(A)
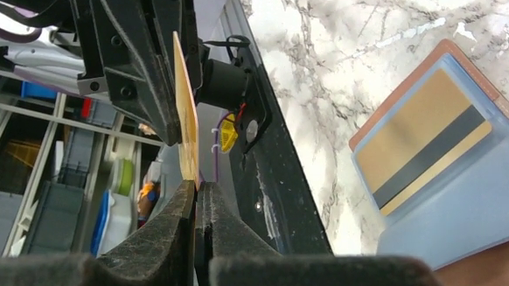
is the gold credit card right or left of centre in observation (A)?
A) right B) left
A
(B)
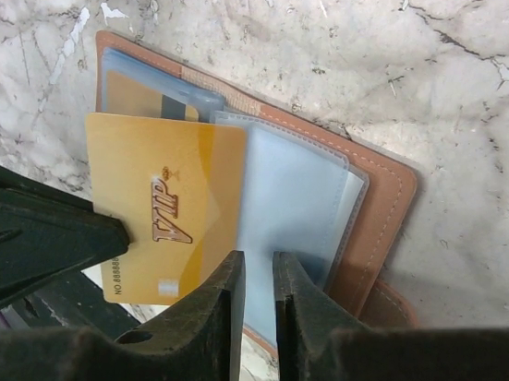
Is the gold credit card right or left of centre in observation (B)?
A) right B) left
B
